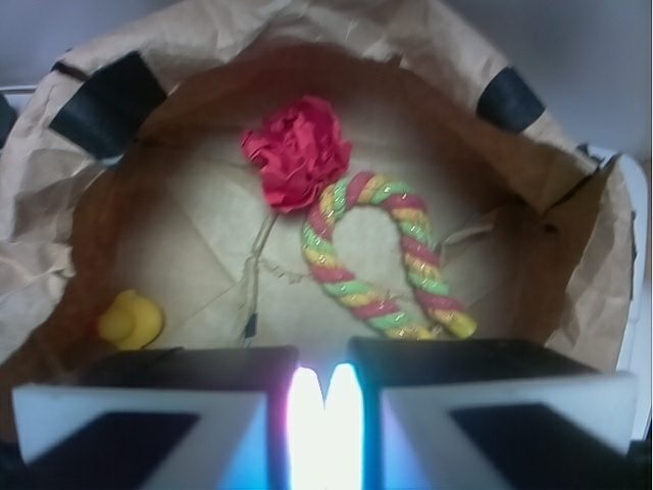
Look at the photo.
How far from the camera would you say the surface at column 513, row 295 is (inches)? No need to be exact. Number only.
8

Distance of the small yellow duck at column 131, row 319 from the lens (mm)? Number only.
181

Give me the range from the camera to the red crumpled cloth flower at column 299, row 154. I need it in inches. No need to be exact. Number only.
6

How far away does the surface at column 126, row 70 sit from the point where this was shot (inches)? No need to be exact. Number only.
4

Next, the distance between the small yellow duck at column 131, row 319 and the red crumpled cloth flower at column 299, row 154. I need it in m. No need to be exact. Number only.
0.13

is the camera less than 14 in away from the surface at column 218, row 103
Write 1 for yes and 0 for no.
1

